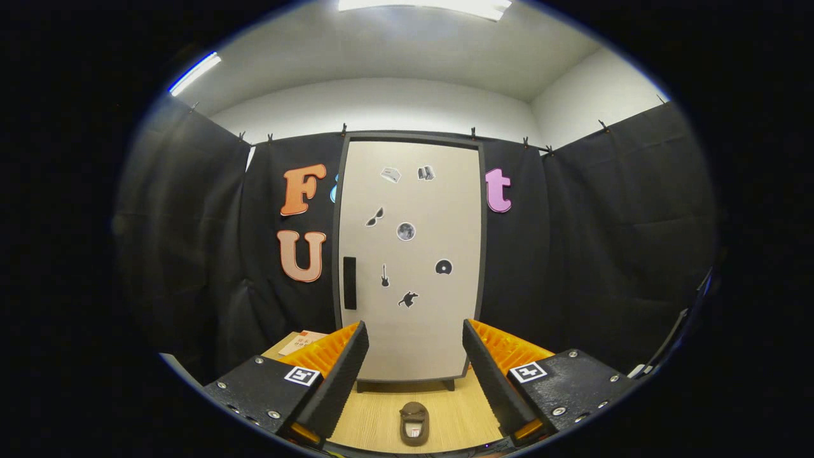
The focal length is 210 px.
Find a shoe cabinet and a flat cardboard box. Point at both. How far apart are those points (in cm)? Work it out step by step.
Shoe cabinet: pixel (411, 254), depth ≈ 46.3 cm
Flat cardboard box: pixel (301, 342), depth ≈ 61.3 cm
Offset across the image ≈ 59.0 cm
Depth offset = 61.3 − 46.3 = 15.0 cm
Distance = √(offset across the image² + depth offset²) = √(59.0² + 15.0²) = 60.9 cm
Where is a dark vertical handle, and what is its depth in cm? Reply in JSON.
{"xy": [349, 282], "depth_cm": 43.7}
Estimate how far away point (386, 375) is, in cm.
45.7
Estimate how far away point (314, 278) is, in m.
0.956
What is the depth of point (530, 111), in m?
1.417
